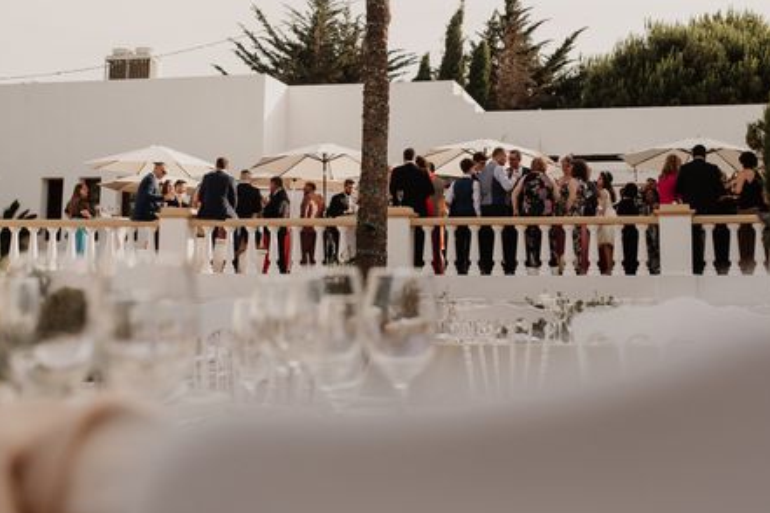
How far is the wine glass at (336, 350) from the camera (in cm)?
239.1
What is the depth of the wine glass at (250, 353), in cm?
262.4
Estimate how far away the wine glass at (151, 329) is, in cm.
207.4
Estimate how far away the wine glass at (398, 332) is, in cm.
237.9
